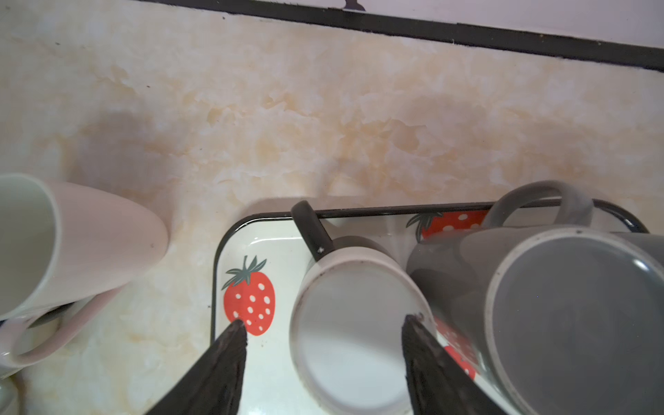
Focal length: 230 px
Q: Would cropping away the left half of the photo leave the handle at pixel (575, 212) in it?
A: Yes.
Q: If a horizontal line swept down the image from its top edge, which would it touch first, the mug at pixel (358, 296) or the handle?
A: The handle.
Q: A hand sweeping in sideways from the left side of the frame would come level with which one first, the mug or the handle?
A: The mug.
